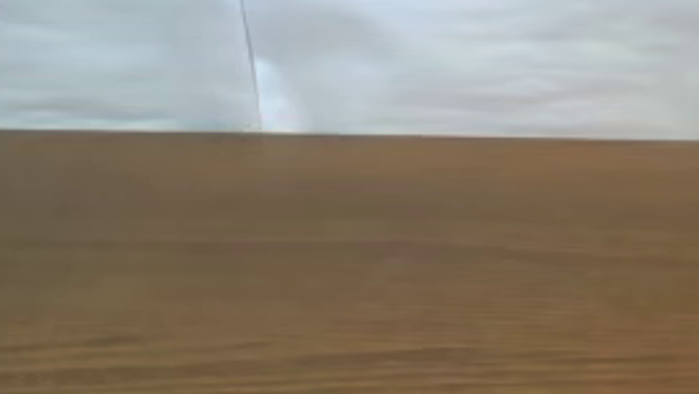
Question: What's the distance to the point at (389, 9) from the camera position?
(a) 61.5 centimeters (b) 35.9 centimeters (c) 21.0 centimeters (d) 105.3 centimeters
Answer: (a)

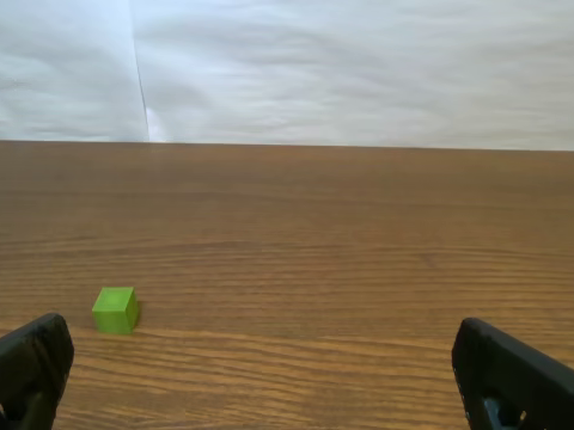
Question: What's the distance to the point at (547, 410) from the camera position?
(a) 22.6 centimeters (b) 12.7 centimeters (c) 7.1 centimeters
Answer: (c)

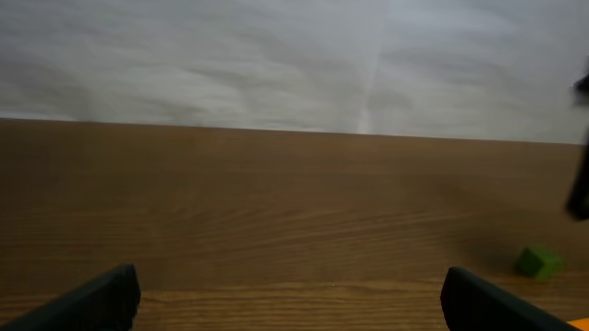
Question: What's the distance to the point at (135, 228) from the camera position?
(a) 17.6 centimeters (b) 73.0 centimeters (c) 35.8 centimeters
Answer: (c)

